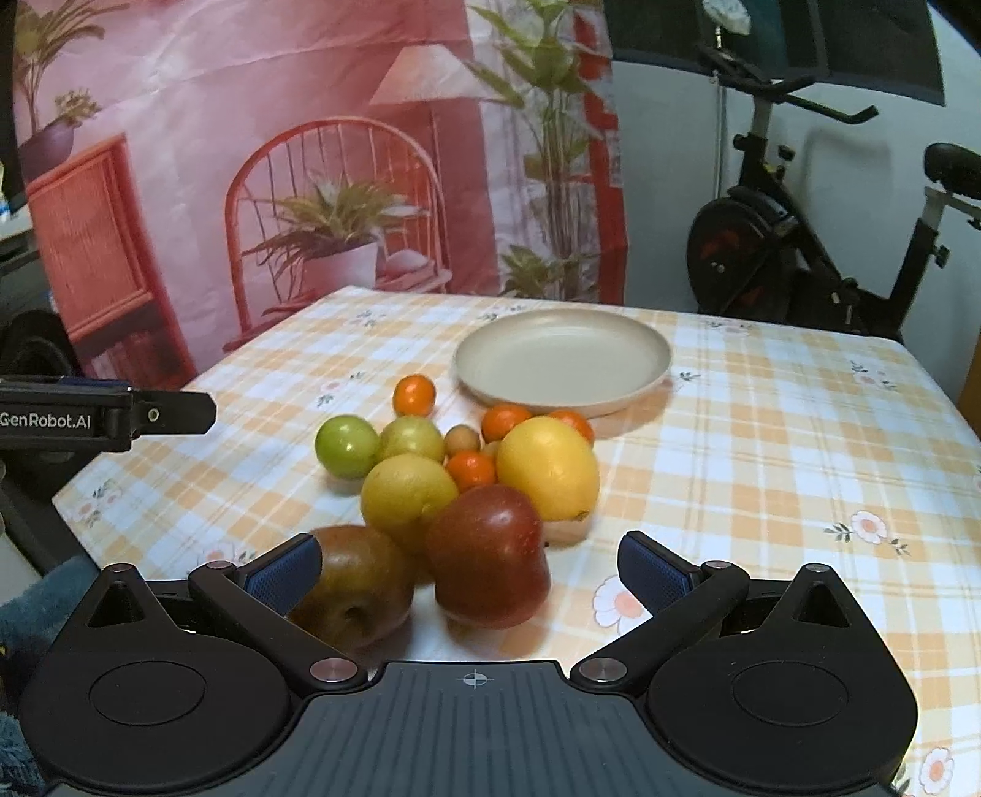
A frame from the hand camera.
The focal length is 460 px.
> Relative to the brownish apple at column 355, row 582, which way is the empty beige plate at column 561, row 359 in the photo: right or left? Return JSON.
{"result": "right"}
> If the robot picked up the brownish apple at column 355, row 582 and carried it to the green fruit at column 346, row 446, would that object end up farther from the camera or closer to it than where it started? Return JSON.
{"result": "farther"}
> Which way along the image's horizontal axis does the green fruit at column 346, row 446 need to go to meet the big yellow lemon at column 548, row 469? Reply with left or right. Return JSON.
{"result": "right"}
